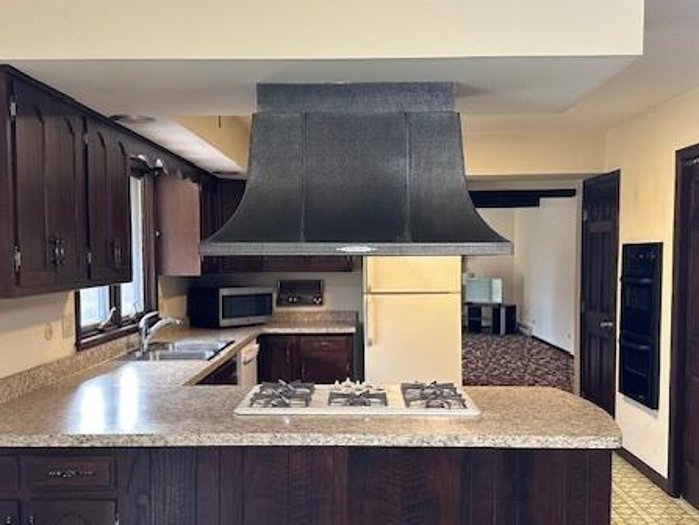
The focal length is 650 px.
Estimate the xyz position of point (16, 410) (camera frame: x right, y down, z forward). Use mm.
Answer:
(-1302, 579, 2551)

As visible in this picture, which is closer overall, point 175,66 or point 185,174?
point 175,66

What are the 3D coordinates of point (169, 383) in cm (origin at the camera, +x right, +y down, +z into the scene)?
(-84, 57, 303)

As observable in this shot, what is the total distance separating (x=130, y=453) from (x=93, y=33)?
4.62 feet

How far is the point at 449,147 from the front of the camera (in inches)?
97.3

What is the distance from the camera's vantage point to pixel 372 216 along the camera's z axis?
242 centimetres

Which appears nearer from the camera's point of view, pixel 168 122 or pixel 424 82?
pixel 424 82

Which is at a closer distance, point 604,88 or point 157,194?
point 604,88

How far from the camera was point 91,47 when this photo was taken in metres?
2.18

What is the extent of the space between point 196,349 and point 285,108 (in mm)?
2181

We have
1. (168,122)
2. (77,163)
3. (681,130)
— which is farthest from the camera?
(681,130)

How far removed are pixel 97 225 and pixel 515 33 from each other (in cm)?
196

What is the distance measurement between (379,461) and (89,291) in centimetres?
226

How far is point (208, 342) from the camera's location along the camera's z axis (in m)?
4.42

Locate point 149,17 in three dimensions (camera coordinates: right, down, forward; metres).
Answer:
(-0.65, -0.79, 2.17)

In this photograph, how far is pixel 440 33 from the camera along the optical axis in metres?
2.13

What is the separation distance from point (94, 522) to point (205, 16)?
1.75 meters

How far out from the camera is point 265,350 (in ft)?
17.5

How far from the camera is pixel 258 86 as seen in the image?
8.16ft

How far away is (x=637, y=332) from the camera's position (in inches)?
173

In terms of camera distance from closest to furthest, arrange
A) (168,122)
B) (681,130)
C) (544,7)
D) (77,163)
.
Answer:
(544,7)
(77,163)
(168,122)
(681,130)

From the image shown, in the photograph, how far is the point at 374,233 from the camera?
237 cm

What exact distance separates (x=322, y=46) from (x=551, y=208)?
9054mm
